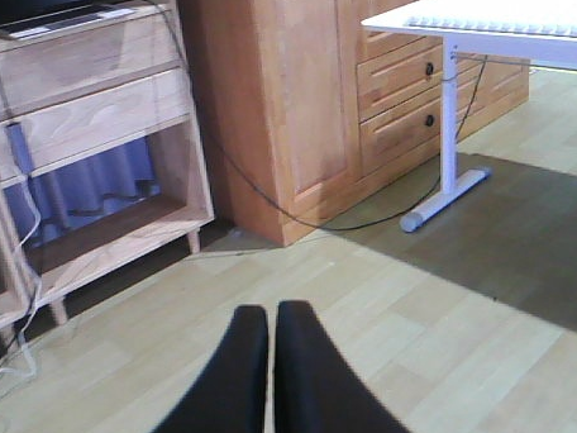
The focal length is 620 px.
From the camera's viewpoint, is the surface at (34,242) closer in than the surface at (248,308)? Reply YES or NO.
NO.
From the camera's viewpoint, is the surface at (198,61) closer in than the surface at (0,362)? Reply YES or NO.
NO.
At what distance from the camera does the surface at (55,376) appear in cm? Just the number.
155
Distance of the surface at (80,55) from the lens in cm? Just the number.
151
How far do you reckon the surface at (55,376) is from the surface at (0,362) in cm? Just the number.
18
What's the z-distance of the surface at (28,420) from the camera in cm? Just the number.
143
